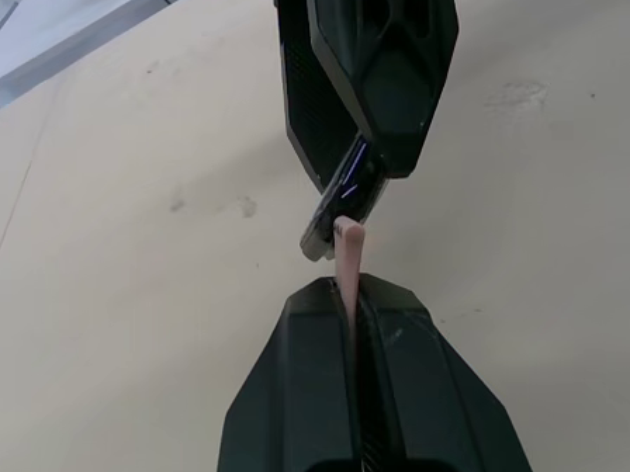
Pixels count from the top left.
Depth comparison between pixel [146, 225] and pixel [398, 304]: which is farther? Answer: pixel [146, 225]
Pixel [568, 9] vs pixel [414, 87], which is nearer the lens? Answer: pixel [414, 87]
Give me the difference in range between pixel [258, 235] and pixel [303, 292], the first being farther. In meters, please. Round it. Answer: approx. 0.18 m
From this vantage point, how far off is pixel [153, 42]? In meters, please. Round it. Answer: approx. 0.54 m
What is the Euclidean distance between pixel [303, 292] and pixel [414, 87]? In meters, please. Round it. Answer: approx. 0.04 m
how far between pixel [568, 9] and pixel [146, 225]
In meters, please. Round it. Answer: approx. 0.25 m
